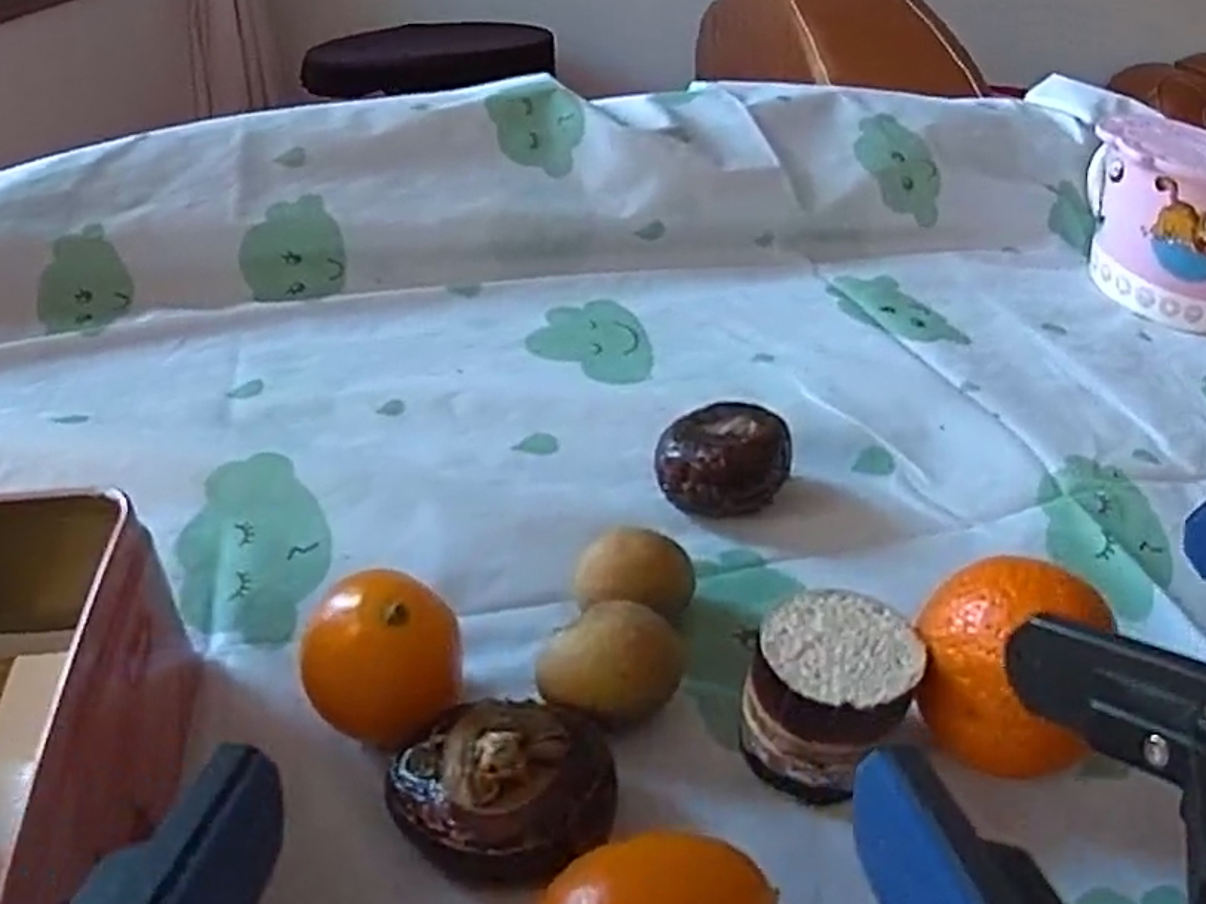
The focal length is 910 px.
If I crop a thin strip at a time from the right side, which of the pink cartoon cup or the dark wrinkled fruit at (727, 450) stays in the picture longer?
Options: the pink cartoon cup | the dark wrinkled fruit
the dark wrinkled fruit
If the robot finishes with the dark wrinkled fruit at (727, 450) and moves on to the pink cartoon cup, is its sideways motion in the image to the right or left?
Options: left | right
right
